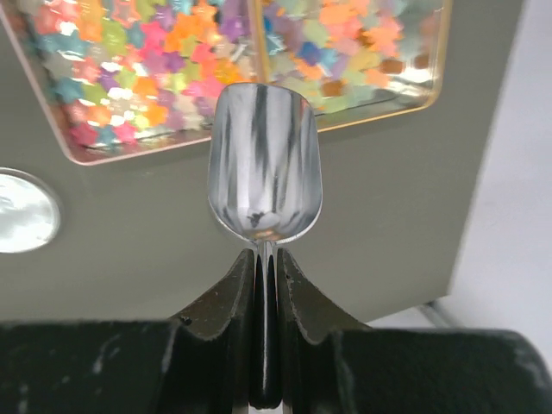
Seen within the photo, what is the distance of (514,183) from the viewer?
0.465 meters

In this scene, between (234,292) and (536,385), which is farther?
(234,292)

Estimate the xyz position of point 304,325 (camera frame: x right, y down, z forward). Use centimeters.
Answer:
(0.6, 2.4, 6.9)

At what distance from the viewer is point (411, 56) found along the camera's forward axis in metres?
0.369

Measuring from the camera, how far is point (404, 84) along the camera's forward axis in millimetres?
383

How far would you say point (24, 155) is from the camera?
30.6 centimetres

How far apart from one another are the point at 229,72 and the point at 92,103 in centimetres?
12.5

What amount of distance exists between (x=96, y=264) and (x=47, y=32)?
0.766 ft

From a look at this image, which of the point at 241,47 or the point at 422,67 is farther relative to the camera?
the point at 422,67

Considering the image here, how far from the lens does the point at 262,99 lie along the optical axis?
0.153m

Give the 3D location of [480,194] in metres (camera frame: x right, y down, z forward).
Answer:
(0.319, -0.024, 0.522)

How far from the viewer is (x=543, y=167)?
16.70 inches

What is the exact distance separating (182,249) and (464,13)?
0.424 m

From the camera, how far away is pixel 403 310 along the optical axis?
621 millimetres

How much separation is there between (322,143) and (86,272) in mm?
307

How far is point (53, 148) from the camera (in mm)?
310

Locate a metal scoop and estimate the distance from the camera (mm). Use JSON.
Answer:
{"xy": [265, 165], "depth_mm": 152}
